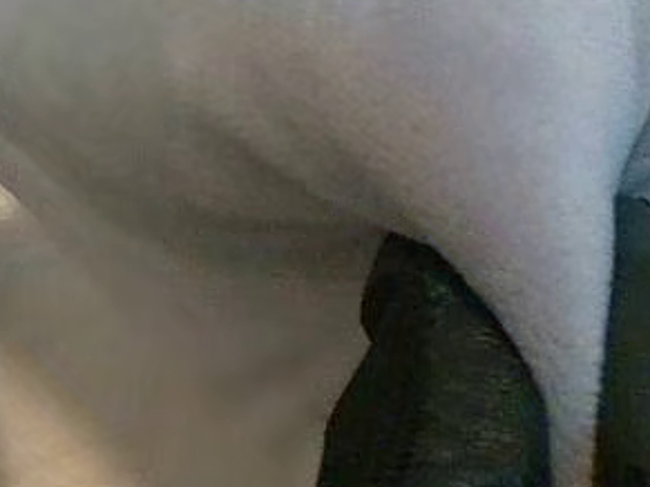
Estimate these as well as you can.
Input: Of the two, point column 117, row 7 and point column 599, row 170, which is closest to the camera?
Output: Point column 599, row 170
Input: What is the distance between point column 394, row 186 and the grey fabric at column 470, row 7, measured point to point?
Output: Approximately 0.7 inches
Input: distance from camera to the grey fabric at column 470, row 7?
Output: Approximately 3.0 inches
